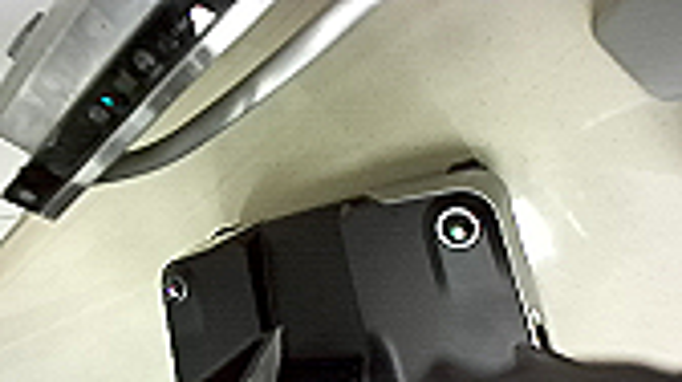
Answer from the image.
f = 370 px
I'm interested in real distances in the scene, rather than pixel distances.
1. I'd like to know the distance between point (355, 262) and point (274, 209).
42.8 centimeters
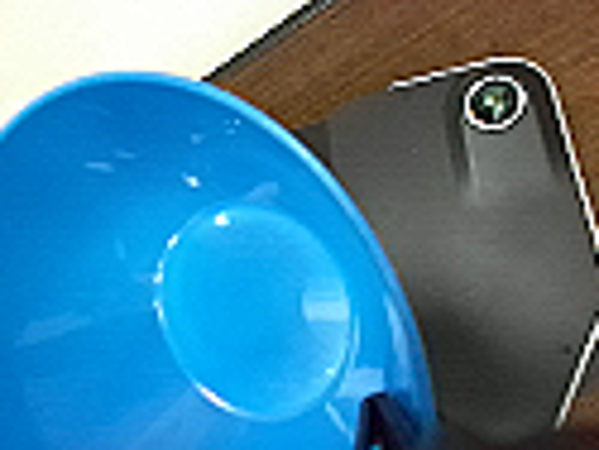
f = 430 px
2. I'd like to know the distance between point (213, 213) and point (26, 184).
7.1 centimeters
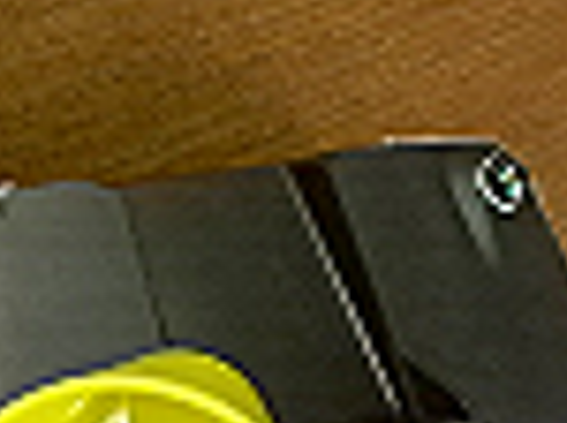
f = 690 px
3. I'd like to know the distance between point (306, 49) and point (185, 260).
53.5 centimeters
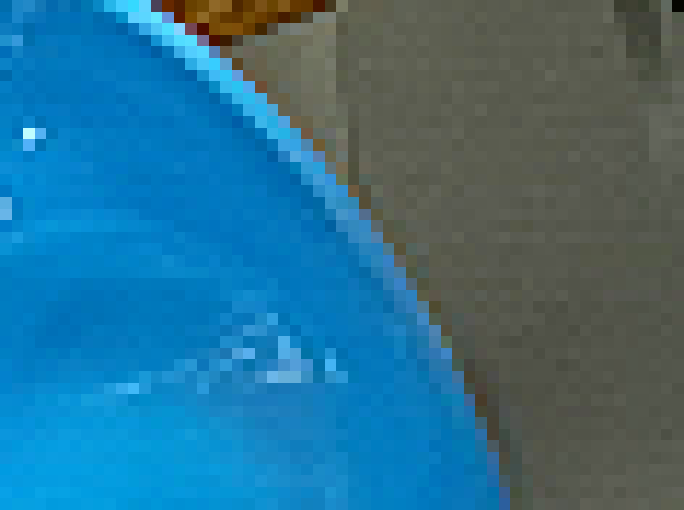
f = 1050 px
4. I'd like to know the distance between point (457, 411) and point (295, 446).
5.6 centimeters
